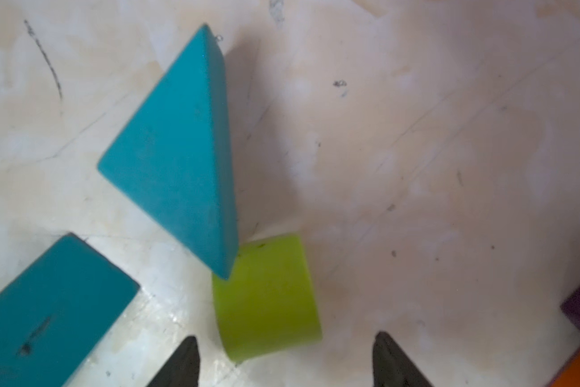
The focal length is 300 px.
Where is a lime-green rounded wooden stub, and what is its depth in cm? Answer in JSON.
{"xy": [268, 295], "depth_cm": 8.9}
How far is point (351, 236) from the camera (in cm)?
10.5
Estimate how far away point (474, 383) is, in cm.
11.6
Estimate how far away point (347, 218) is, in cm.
10.5
